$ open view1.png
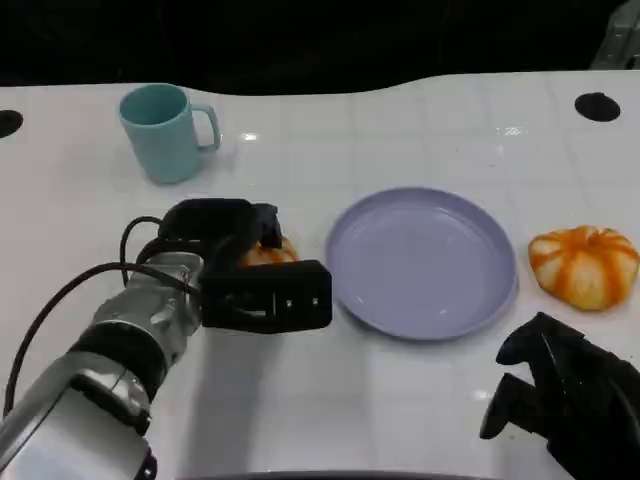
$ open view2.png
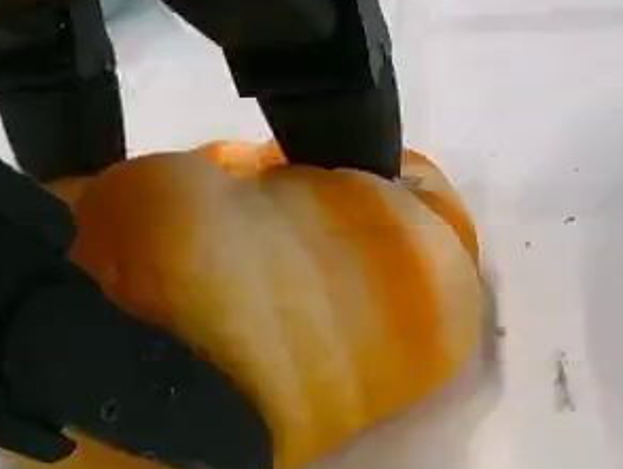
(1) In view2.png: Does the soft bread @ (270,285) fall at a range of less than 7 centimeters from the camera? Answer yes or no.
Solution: No.
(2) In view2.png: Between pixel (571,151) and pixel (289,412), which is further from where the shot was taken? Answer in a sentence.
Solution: Depth comparison of pixel (289,412) and pixel (571,151): the farther is pixel (571,151).
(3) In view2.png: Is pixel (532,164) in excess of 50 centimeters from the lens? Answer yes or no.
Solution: No.
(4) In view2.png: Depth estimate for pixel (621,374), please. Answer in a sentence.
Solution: The z-distance from the camera to pixel (621,374) is 17 centimeters.
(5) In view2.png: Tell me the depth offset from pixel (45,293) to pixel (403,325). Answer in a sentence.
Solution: Subtracting the depth of pixel (45,293) from that of pixel (403,325) gives 6 centimeters.
